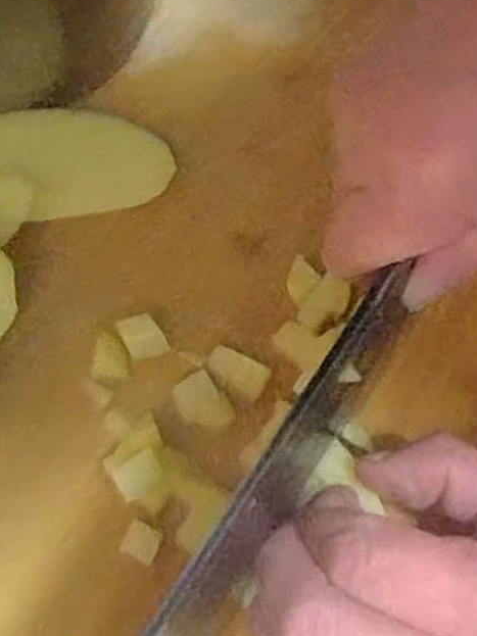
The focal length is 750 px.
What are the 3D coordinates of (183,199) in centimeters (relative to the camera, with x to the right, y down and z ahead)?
(-2.2, -4.8, 29.5)

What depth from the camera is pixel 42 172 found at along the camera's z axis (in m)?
0.286

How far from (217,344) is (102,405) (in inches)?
1.84

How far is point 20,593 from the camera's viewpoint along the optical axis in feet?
0.788

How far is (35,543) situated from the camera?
246 millimetres

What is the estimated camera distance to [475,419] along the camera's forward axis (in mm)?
272

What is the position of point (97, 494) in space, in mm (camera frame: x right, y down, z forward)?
(-47, 59, 253)

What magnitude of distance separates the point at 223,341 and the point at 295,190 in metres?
0.074

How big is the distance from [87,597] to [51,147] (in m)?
0.168

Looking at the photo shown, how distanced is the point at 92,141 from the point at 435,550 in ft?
0.657

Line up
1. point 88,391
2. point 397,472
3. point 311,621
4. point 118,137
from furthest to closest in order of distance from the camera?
1. point 118,137
2. point 88,391
3. point 397,472
4. point 311,621

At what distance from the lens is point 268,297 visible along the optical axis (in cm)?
28.6

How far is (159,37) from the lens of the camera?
33.8 centimetres

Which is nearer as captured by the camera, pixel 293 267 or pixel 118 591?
pixel 118 591

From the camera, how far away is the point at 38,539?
0.246m

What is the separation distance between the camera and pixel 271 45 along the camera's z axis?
1.119 ft

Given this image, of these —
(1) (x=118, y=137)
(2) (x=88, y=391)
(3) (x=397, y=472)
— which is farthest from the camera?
(1) (x=118, y=137)

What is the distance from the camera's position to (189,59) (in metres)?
0.335

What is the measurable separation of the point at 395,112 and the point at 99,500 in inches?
6.18

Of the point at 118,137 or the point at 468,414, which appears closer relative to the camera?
the point at 468,414

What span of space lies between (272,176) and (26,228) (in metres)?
0.103

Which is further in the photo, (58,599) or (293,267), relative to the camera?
(293,267)

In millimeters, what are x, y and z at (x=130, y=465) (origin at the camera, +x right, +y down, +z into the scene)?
(-34, 46, 237)
